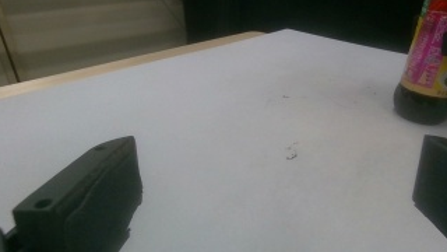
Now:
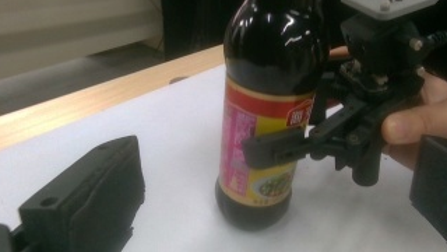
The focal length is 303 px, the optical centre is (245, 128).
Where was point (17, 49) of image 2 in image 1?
[60, 62]
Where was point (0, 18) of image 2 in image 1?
[48, 35]
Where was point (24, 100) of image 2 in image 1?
hidden
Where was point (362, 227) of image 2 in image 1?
[348, 128]
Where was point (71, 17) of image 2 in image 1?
[106, 34]
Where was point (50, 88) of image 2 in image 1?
hidden
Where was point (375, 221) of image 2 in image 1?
[359, 125]
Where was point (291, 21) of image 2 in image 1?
out of view
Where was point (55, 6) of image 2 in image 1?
[93, 24]
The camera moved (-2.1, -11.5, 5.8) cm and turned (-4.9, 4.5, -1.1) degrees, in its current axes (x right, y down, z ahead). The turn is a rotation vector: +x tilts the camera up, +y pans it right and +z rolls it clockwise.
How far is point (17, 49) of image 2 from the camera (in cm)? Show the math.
Same point in image 1: (60, 62)
Lens distortion: small
Corrected for the turn = (60, 62) rotated by (4.9, -4.5, 1.1) degrees = (22, 26)
Disparity in y = 26 - 49 = -23 px
Pixels from centre = 26 - 128 = -102 px
Depth = (focal length · move down - pixels from centre · move ahead) / disparity = (303 · (-11.5) - (-102) · 5.8) / (-23) = (-3484.5 - (-591.6)) / (-23) = -2892.9 / (-23) = 125.8 cm
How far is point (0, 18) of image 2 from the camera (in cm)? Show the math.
Same point in image 1: (48, 35)
Lens distortion: small
Corrected for the turn = (48, 35) rotated by (4.9, -4.5, 1.1) degrees = (7, -5)
Disparity in y = -5 - 18 = -23 px
Pixels from centre = -5 - 128 = -133 px
Depth = (focal length · move down - pixels from centre · move ahead) / disparity = (303 · (-11.5) - (-133) · 5.8) / (-23) = (-3484.5 - (-771.4)) / (-23) = -2713.1 / (-23) = 118.0 cm
